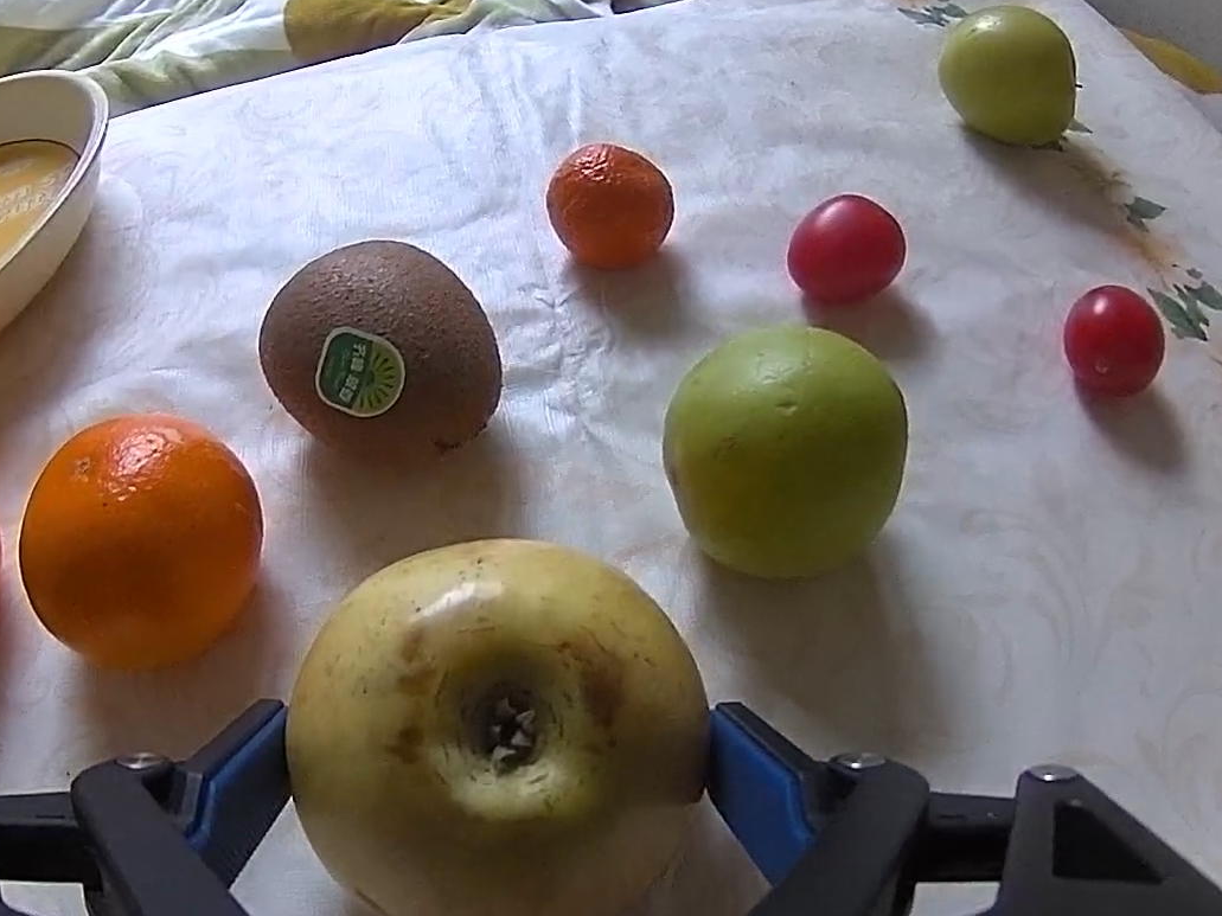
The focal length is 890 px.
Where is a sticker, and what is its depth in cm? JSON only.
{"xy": [360, 369], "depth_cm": 18.9}
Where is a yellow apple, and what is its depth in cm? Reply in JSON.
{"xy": [498, 711], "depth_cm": 11.1}
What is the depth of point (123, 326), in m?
0.260
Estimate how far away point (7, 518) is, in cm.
22.4
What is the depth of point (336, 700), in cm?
11.4
